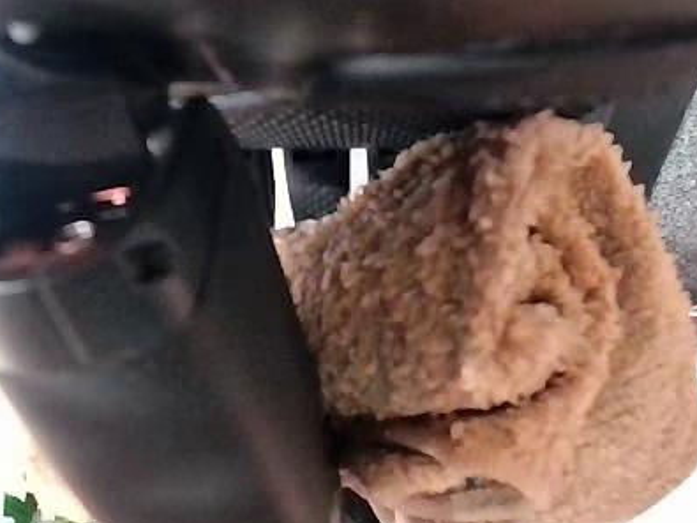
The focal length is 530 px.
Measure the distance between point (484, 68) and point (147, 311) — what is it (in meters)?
0.045

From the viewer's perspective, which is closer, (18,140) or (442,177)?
(18,140)

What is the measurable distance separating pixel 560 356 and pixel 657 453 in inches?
1.34

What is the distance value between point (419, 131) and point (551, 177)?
0.019 metres

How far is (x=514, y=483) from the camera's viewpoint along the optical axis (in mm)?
81

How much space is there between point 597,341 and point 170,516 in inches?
2.56

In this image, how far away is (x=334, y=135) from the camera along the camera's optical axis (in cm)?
8.3

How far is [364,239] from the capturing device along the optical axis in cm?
8.2

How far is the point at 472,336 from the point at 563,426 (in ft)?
0.073

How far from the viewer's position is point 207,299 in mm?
61

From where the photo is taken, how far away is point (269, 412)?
71 mm

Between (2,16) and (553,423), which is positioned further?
(553,423)

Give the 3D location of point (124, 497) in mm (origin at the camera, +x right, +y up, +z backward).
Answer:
(-29, -30, -67)

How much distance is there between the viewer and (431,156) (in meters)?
0.077

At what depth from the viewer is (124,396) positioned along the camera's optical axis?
0.060 meters

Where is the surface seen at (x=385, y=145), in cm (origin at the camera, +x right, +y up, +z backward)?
(0.6, 1.9, -8.7)

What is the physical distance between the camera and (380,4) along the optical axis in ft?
0.166

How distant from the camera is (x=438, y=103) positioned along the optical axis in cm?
6.4

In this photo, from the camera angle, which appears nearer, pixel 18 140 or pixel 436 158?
pixel 18 140

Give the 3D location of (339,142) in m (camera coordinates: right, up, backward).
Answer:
(-0.001, 0.019, -0.086)
